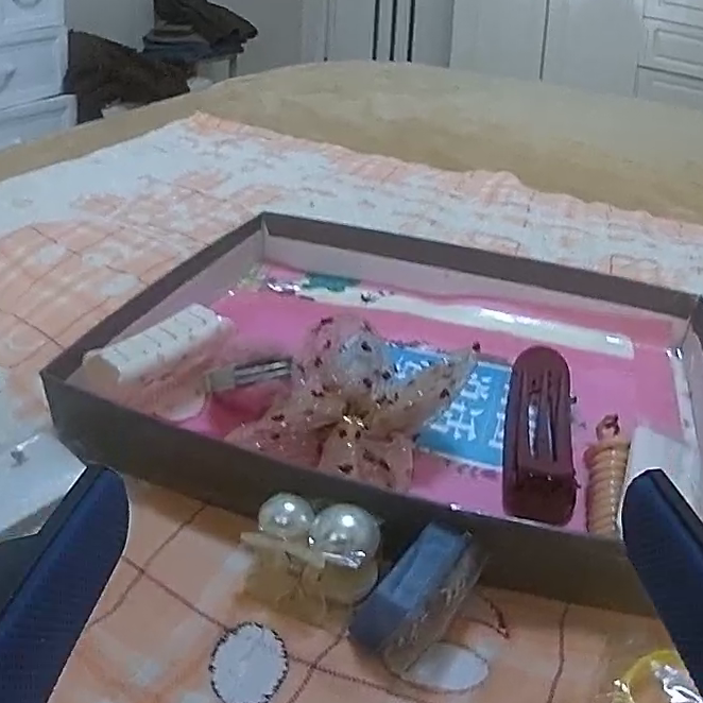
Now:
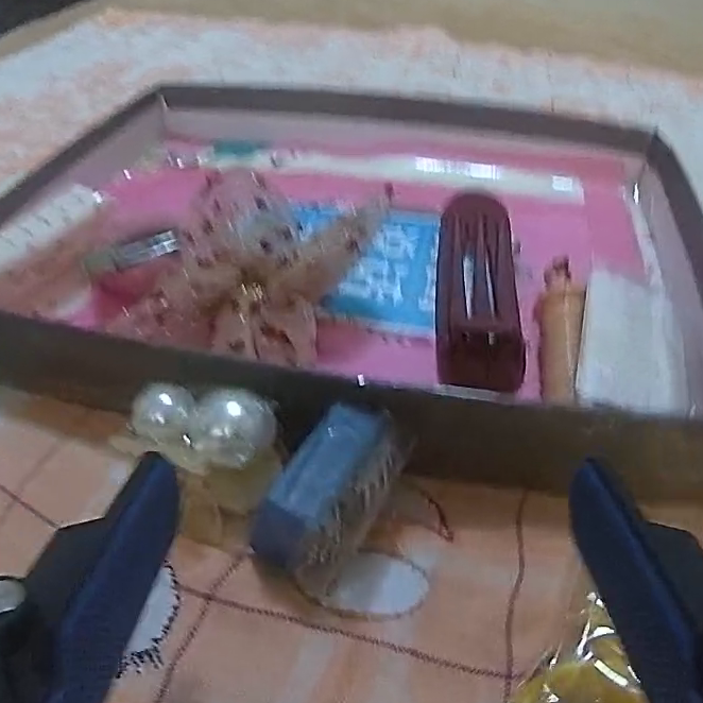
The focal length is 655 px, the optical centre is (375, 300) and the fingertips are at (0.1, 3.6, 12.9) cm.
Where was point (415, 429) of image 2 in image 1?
[488, 548]
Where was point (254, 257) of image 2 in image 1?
[358, 392]
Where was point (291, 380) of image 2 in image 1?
[391, 501]
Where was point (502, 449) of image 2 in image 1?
[554, 568]
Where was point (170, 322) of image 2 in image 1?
[285, 440]
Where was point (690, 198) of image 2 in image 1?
out of view
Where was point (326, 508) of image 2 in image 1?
[419, 604]
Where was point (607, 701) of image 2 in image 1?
out of view
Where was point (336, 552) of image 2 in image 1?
[418, 640]
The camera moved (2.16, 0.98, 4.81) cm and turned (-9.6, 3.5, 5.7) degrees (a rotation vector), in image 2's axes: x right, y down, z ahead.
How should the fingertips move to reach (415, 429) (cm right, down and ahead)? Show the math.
Same point in image 1: (488, 548)
Lens distortion: too large to triangulate
Depth by eye: about 18.1 cm
Right of the camera = (x - centre x) * depth / focal length = (415 - 375) * 18.1 / 655 = 1.1 cm
Down from the camera = (y - centre y) * depth / focal length = (429 - 300) * 18.1 / 655 = 3.6 cm
From the fingertips = (right, down, depth) - fingertips = (1.1, 3.6, 18.1) - (0.1, 3.6, 12.9) = (1.0, 0.0, 5.2) cm
Is that point where the fingertips would close? no
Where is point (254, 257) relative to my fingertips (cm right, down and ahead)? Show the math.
Same point in image 1: (358, 392)
Lens distortion: small
With the camera's turn undone = (358, 392) rotated by (9.6, -3.5, -5.7) degrees = (322, 285)
Disparity in x = 322 - 254 = 68 px
Pixels from centre = 322 - 375 = -53 px
Depth = (focal length * move right - pixels from centre * move ahead) / disparity = (655 * 2.16 - (-53) * 4.81) / 68 = (1414.8 - (-254.93)) / 68 = 1669.73 / 68 = 24.6 cm
Right of the camera = (x - centre x) * depth / focal length = (254 - 375) * 24.6 / 655 = -4.5 cm
Down from the camera = (y - centre y) * depth / focal length = (257 - 300) * 24.6 / 655 = -1.6 cm
From the fingertips = (right, down, depth) - fingertips = (-4.5, -1.6, 24.6) - (0.1, 3.6, 12.9) = (-4.6, -5.2, 11.7) cm
Is that point where the fingertips would close? no
